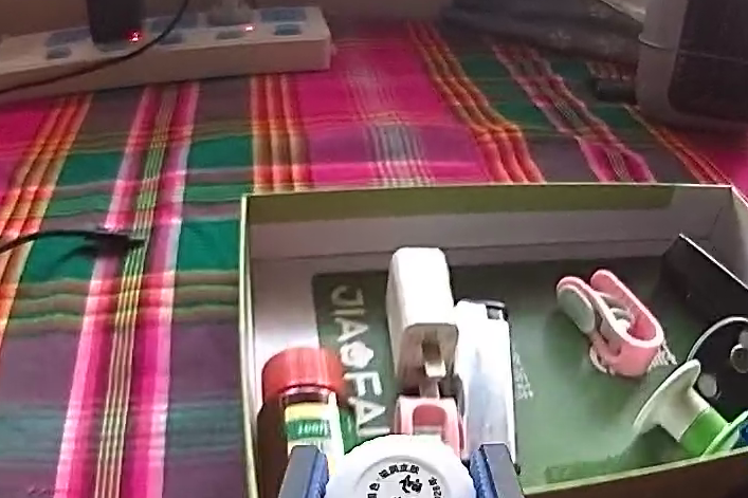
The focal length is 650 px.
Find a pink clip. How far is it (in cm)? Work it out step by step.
Pixel: (608, 315)
Edge pixels: (587, 282), (648, 369)
Size in the image = sqrt((648 - 587)^2 + (369 - 282)^2) = 106 px
Real size ≈ 4.3 cm
Distance = focal length * real size / size in the image = 650 * 4.3 / 106 = 26.4 cm
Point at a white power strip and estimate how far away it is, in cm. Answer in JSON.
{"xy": [286, 38], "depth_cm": 42.1}
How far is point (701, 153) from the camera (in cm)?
40.3
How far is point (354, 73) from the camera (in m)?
0.438
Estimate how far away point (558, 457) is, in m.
0.217
